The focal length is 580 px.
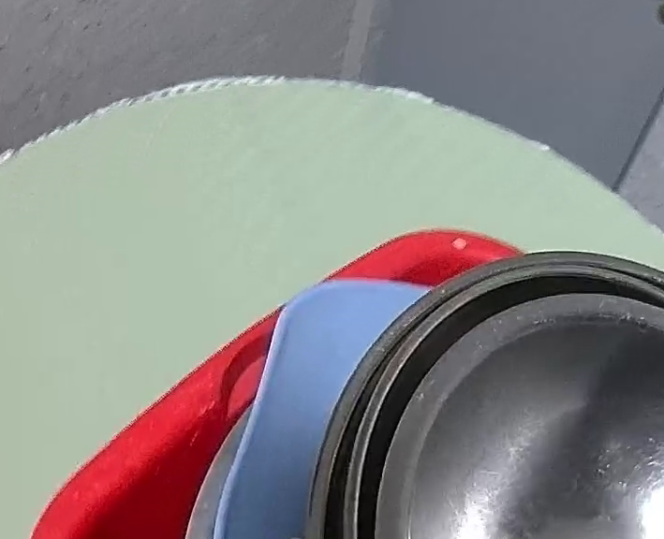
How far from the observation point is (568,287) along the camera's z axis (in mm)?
144

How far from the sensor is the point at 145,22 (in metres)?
1.198

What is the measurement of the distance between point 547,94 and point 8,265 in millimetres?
1207

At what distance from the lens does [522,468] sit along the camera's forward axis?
135 millimetres

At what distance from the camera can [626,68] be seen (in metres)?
1.063

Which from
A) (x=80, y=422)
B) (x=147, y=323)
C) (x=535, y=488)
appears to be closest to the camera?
(x=535, y=488)

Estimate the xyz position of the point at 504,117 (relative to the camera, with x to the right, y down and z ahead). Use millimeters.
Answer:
(417, -398, 1388)

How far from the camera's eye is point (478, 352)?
0.439 ft

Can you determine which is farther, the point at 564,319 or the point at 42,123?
the point at 42,123

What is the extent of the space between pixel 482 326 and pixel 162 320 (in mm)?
258

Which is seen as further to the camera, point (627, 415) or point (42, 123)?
point (42, 123)

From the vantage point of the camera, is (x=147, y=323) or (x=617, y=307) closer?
(x=617, y=307)

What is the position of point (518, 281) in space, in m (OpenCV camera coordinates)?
(0.047, 0.002, 0.142)

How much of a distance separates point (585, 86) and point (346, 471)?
4.169ft

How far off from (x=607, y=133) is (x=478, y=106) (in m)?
0.373

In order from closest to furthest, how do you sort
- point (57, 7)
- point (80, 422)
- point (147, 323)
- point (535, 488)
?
point (535, 488), point (80, 422), point (147, 323), point (57, 7)

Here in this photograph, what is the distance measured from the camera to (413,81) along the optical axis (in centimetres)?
158.6

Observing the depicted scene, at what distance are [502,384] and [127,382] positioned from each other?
244 millimetres

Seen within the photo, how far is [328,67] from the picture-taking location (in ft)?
5.348

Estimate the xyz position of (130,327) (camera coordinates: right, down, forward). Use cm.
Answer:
(-12.5, 3.1, 34.5)

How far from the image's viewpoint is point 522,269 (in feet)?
0.469

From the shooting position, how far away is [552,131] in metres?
1.284

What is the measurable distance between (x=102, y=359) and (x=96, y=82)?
1.091 metres
